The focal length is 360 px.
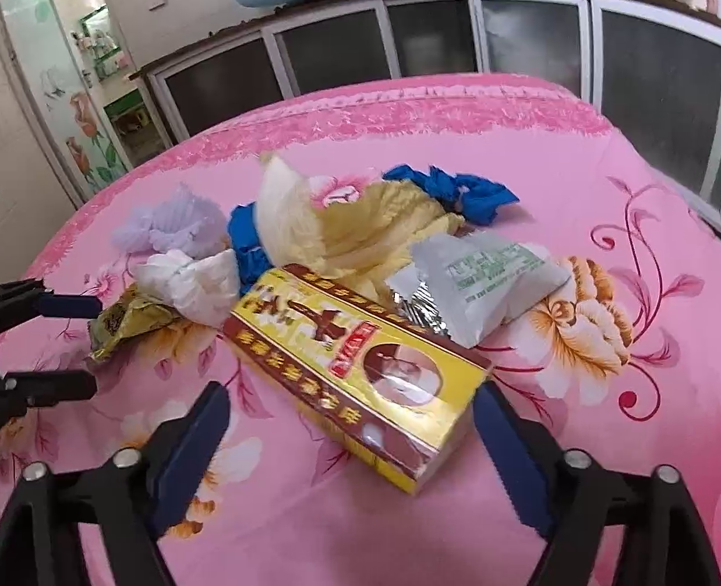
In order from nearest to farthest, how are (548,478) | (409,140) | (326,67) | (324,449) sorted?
(548,478)
(324,449)
(409,140)
(326,67)

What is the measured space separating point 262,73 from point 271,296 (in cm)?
127.2

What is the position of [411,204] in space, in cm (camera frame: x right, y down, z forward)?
(3.0, -5.1, 20.1)

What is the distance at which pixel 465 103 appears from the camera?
0.39 meters

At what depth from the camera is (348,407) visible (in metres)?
0.12

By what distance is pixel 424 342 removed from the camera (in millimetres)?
128

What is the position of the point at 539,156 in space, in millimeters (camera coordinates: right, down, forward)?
(163, -123, 278)

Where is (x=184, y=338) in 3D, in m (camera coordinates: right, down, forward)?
(-0.113, 0.029, 0.210)

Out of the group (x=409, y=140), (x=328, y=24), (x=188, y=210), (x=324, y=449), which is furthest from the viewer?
(x=328, y=24)

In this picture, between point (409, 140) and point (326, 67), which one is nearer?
point (409, 140)

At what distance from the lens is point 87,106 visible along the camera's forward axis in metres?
1.59

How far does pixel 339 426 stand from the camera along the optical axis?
126 mm

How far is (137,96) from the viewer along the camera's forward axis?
235.0 cm

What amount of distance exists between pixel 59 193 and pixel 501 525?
7.396ft

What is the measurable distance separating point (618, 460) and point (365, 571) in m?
0.11

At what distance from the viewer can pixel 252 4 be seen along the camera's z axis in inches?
43.17

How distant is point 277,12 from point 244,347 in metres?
1.33

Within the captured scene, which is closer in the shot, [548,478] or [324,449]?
[548,478]

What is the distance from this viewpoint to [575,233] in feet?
0.67

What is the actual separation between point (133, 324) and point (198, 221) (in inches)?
3.35

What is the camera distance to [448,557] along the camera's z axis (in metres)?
0.10

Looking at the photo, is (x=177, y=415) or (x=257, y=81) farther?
(x=257, y=81)

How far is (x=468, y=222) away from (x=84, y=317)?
0.945 ft
